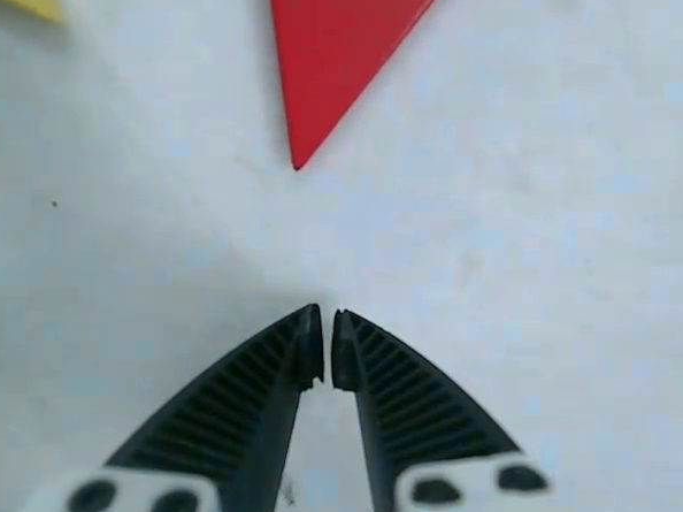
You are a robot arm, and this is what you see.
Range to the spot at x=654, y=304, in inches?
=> 5.4 in
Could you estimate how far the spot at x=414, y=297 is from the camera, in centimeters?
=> 13.5 cm
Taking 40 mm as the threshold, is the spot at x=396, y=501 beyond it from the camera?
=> yes
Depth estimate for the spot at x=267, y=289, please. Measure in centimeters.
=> 13.3 cm
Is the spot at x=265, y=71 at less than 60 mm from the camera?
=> no
